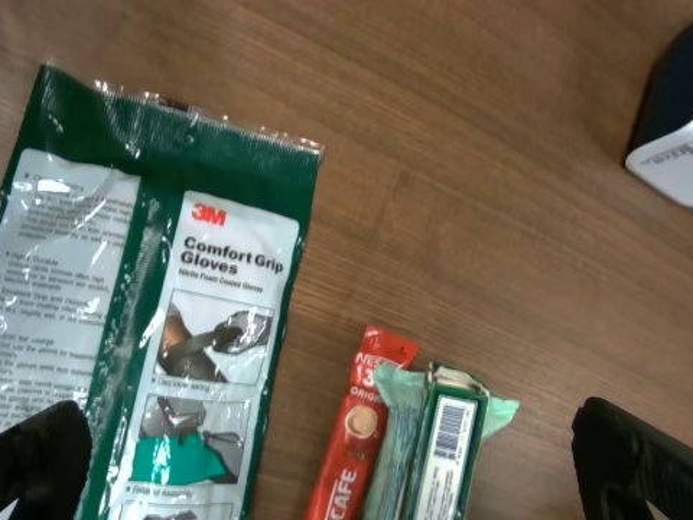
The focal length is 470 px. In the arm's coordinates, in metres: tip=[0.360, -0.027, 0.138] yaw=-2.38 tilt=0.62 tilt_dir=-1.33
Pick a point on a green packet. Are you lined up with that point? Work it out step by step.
Green packet: pixel (146, 246)
Where the gripper would land, going straight down: (234, 351)
Offset right in the picture ≈ -0.041 m
Offset up in the picture ≈ 0.049 m
Picture right, in the arm's axes = (cos(yaw), sin(yaw)) = (cos(-2.38), sin(-2.38)) = (-0.724, -0.690)
Picture up, in the arm's axes = (-sin(yaw), cos(yaw)) = (0.690, -0.724)
Move = offset right × picture right + offset up × picture up = -0.041 × (-0.724, -0.690) + 0.049 × (0.690, -0.724) = (0.063, -0.007) m
Goal = tip + move = (0.360, -0.027) + (0.063, -0.007) = (0.423, -0.034) m
Length of the move = √(0.063² + (-0.007)²) = 0.063 m
Lined up (within 0.02 m)? 0.063 ≥ 0.02, so no
